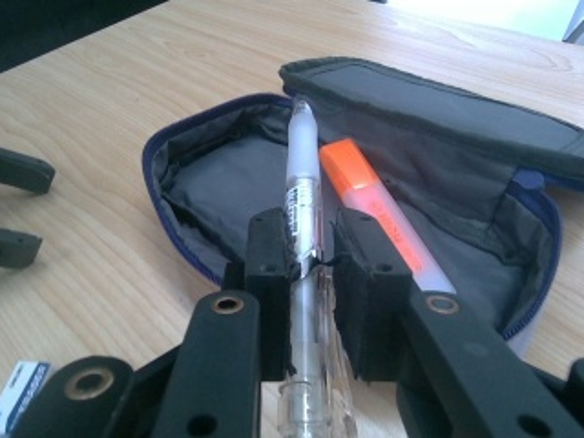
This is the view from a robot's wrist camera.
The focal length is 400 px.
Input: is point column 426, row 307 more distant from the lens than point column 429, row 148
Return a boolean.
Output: false
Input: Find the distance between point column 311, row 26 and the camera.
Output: 42.9 centimetres
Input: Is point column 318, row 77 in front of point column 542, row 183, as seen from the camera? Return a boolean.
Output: false
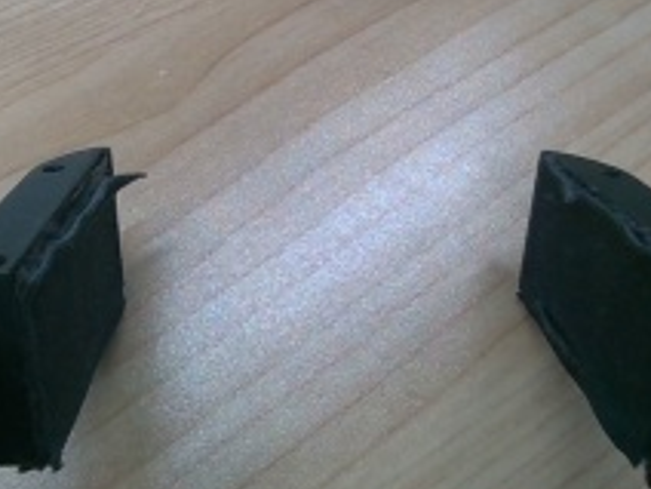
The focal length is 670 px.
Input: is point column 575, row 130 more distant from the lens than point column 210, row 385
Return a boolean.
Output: true
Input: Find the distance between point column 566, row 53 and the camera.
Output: 12.9 centimetres
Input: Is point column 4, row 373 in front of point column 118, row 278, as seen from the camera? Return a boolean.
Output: true
